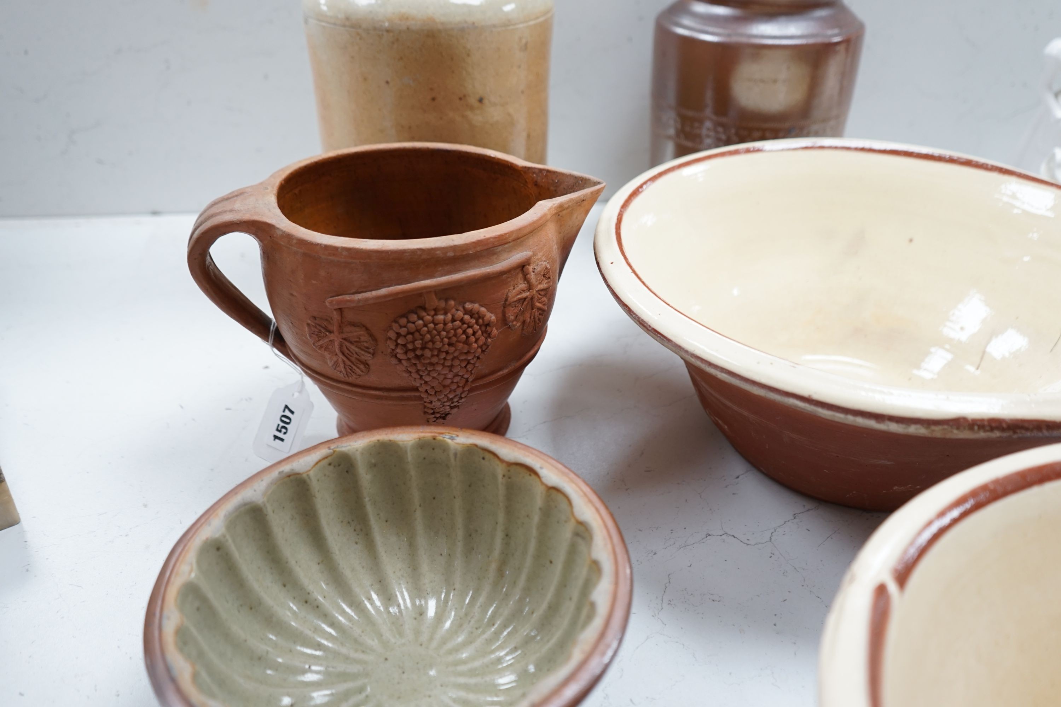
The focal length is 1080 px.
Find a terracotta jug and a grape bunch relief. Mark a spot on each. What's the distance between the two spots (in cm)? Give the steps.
Terracotta jug: at (404, 274), depth ≈ 52.5 cm
Grape bunch relief: at (441, 351), depth ≈ 54.9 cm
Offset across the image ≈ 4.1 cm
Depth offset = 54.9 − 52.5 = 2.4 cm
Straight-line distance = √(offset across the image² + depth offset²) = √(4.1² + 2.4²) = 4.8 cm
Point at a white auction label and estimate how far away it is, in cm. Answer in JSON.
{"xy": [283, 422], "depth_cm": 62.0}
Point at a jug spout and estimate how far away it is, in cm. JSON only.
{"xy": [564, 198], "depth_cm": 56.8}
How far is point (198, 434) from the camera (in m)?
0.68
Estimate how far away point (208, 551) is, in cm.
48.5
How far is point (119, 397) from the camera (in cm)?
71.1
